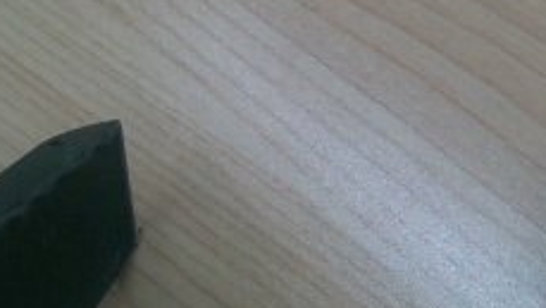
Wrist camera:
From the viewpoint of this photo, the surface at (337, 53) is 11.1 cm away.
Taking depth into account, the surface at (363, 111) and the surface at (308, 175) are 1.8 cm apart.
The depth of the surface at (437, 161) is 10.0 cm.
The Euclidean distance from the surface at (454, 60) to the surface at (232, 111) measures 4.9 cm.
